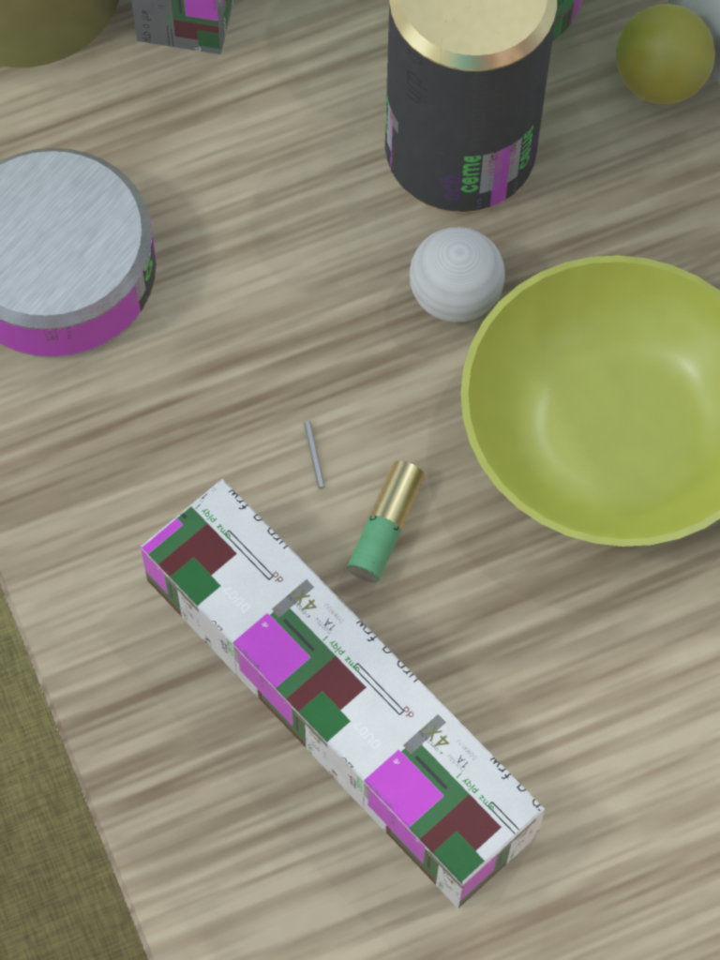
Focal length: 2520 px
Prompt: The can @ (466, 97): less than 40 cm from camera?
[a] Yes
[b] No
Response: b

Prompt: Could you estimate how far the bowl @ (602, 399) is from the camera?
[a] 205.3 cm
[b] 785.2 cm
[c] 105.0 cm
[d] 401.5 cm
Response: c

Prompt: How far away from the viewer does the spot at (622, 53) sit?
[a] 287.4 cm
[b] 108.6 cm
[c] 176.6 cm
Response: b

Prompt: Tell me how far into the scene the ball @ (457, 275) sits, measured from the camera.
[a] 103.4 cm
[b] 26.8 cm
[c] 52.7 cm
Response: a

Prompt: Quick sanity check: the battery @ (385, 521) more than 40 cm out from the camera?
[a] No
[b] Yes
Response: b

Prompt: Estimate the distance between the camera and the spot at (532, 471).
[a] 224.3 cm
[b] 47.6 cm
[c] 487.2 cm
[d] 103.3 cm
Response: d

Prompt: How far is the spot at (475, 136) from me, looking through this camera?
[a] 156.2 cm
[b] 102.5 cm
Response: b

